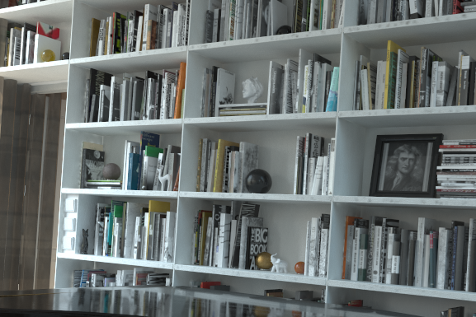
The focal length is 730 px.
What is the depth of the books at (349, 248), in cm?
333.4
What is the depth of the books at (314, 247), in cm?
342.6
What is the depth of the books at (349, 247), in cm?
334.8
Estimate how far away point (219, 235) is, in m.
3.743
